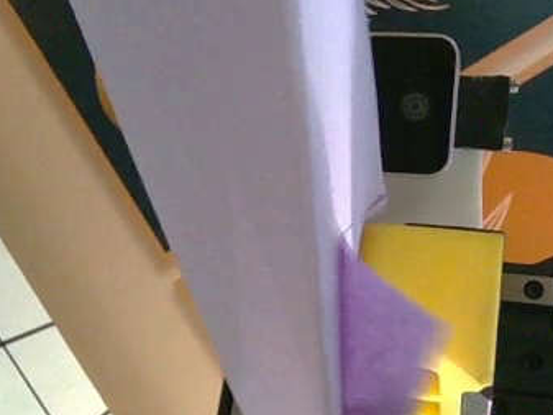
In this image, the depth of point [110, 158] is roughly 71 centimetres.
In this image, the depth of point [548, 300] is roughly 18 centimetres.
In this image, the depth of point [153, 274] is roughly 70 centimetres.
